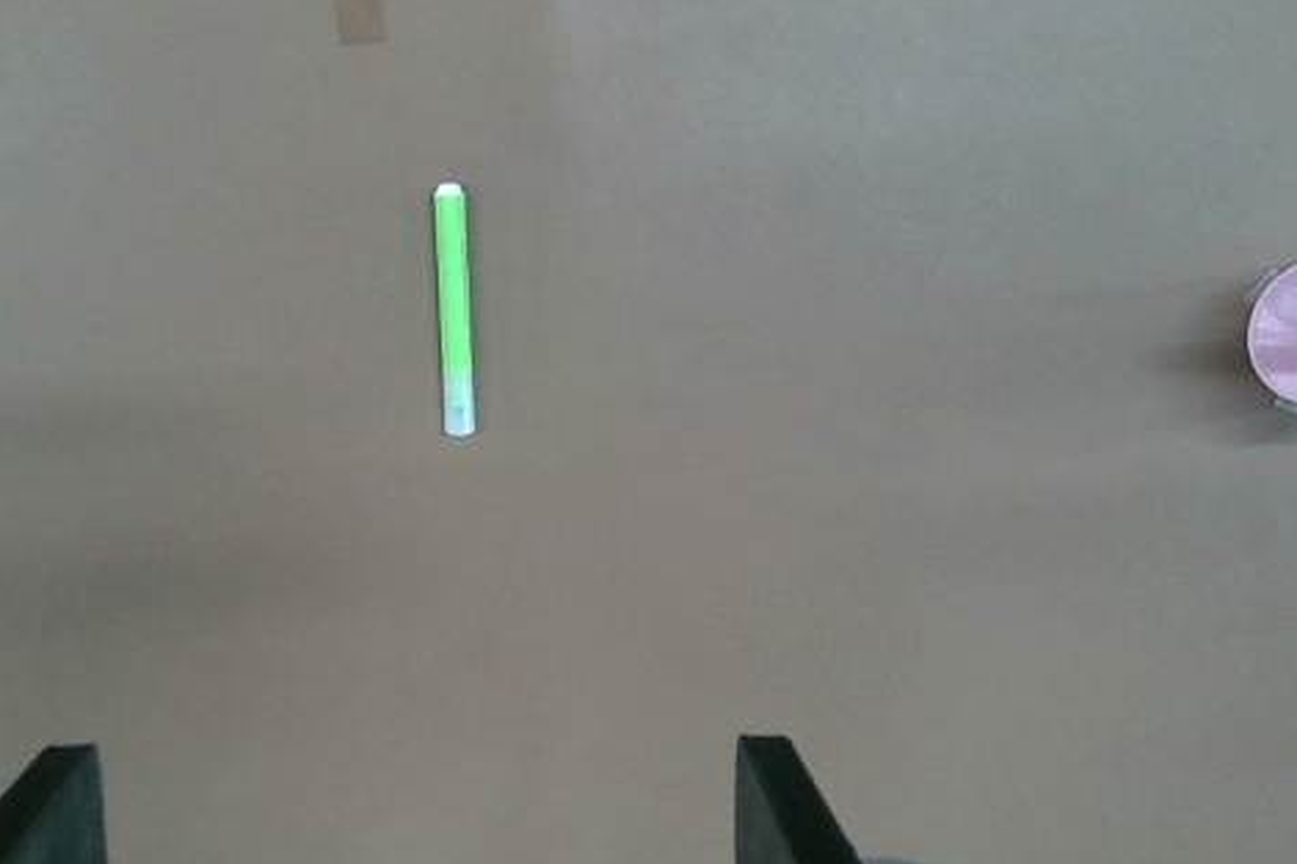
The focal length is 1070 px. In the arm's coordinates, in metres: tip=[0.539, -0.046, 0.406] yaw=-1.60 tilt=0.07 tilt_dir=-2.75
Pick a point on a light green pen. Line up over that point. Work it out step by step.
Light green pen: at (448, 197)
Spot straight below the gripper: (451, 357)
Gap right in the picture ≈ 0.001 m
Gap up in the picture ≈ 0.084 m
Picture right, in the arm's axes = (cos(yaw), sin(yaw)) = (cos(-1.60), sin(-1.60)) = (-0.029, -1.000)
Picture up, in the arm's axes = (-sin(yaw), cos(yaw)) = (1.000, -0.029)
Move = gap right * picture right + gap up * picture up = 0.001 * (-0.029, -1.000) + 0.084 * (1.000, -0.029) = (0.084, -0.003) m
New position = tip + move = (0.539, -0.046) + (0.084, -0.003) = (0.623, -0.049) m
Length of the move = sqrt(0.084^2 + (-0.003)^2) = 0.084 m
Lined up before the move (within 0.02 m)? 0.084 >= 0.02, so no
